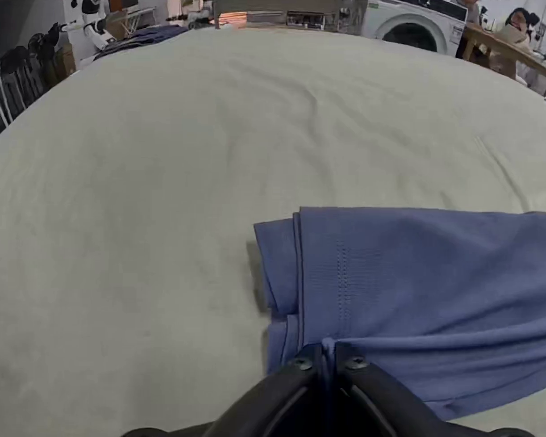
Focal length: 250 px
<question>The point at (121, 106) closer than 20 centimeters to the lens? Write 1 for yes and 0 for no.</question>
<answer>0</answer>
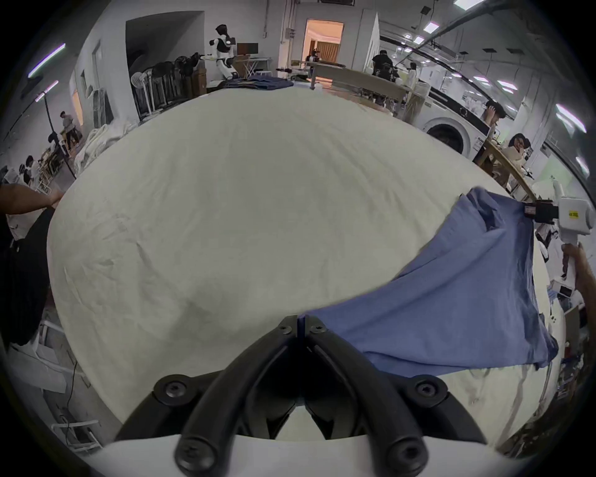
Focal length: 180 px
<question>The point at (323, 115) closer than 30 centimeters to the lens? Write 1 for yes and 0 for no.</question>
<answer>0</answer>
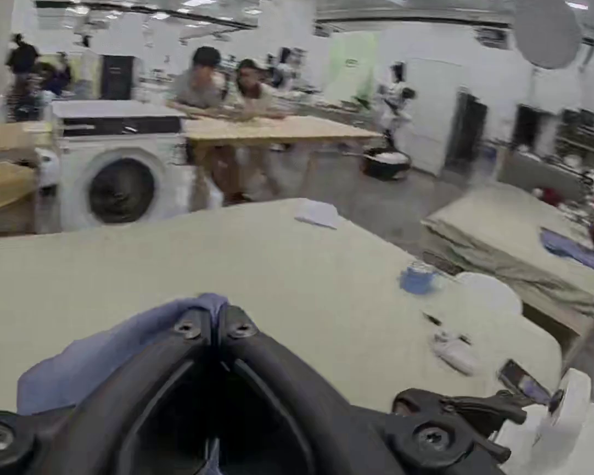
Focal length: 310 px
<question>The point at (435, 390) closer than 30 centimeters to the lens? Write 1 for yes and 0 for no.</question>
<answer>0</answer>
